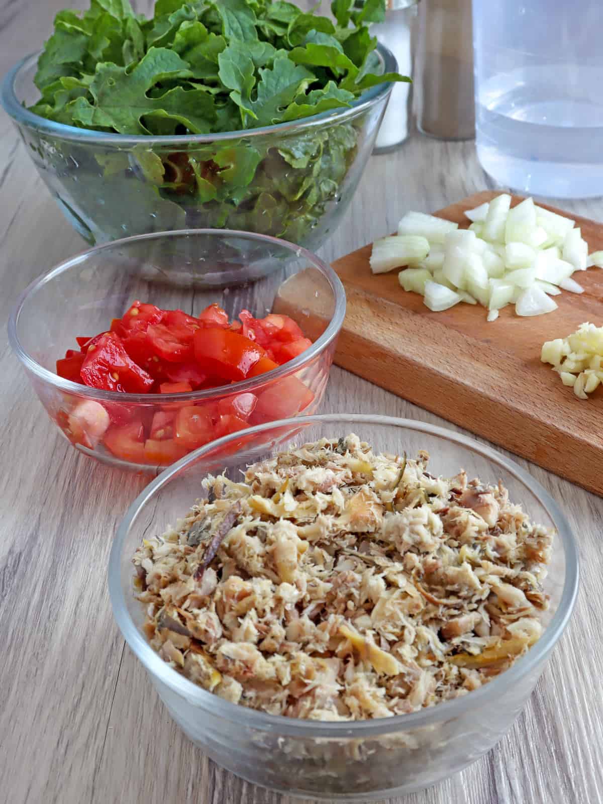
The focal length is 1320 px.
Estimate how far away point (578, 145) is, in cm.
66.3
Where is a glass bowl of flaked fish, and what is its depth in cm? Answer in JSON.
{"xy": [343, 601], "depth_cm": 39.4}
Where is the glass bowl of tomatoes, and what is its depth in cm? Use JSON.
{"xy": [178, 340], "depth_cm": 51.1}
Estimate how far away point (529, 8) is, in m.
0.636
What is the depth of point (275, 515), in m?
0.418
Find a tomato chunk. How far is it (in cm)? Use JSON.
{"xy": [113, 368], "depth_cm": 50.0}
